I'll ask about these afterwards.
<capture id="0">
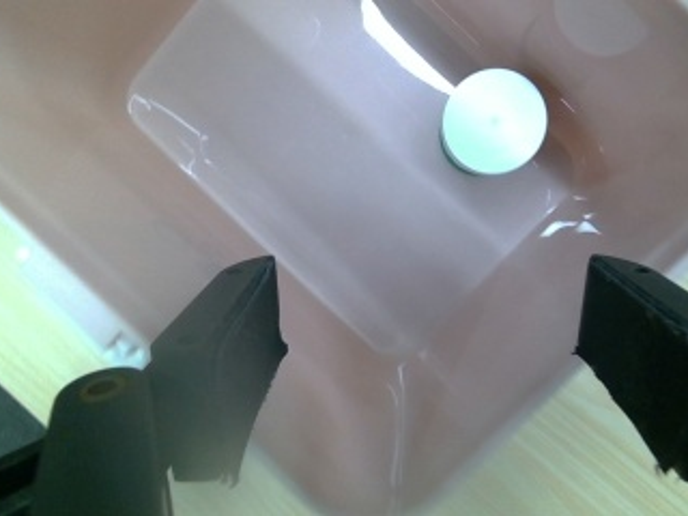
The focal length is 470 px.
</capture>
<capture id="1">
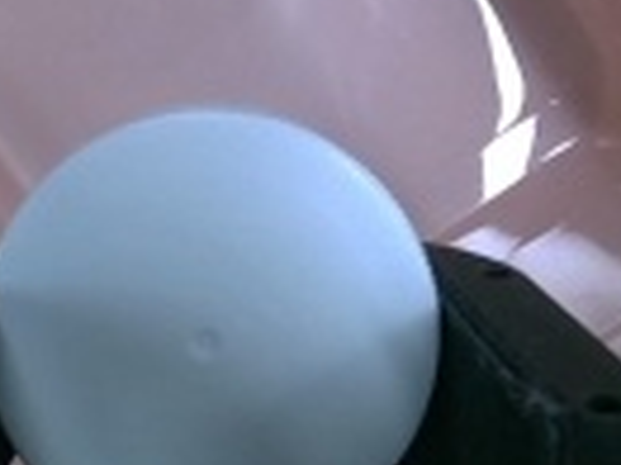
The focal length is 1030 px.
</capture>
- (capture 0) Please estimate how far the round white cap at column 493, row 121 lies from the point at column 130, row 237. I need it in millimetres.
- ~140 mm
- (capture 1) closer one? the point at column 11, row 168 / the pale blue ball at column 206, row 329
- The pale blue ball at column 206, row 329
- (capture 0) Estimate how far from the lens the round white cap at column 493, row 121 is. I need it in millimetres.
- ~178 mm
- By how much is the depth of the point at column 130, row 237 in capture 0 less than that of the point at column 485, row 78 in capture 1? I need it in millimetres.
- 114 mm
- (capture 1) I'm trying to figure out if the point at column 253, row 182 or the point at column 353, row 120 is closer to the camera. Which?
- The point at column 253, row 182
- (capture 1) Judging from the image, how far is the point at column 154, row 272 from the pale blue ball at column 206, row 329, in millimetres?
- ~7 mm
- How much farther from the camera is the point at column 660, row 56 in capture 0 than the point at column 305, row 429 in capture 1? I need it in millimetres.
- 33 mm
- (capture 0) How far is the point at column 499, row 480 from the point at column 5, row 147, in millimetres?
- ~267 mm
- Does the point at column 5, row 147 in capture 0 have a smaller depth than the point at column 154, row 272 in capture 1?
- No
